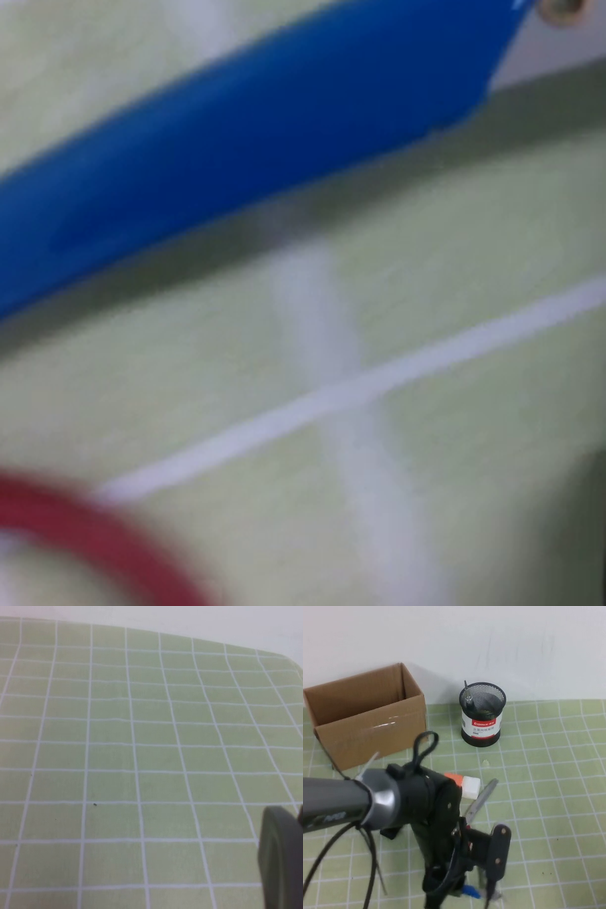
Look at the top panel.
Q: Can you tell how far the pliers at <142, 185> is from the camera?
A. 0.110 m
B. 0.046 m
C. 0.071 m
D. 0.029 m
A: A
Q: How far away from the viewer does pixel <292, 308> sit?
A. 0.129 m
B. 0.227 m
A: A
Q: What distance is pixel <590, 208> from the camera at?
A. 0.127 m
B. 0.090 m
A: A
